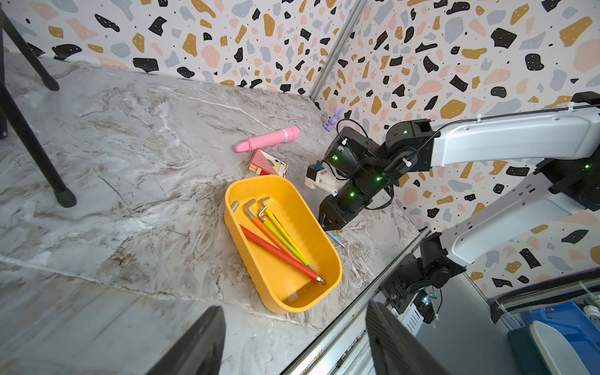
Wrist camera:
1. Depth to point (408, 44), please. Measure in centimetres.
69.6
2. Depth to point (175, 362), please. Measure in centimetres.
6.2
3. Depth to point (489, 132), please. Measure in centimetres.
28.6
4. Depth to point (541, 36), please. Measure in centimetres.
50.9
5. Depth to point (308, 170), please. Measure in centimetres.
48.6
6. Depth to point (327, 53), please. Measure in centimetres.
84.2
